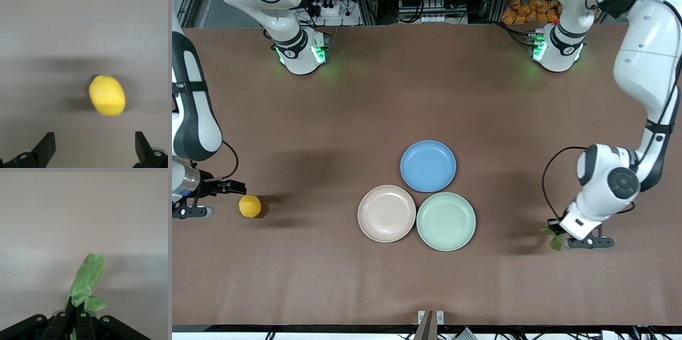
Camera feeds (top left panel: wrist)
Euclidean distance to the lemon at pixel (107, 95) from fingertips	8.9 centimetres
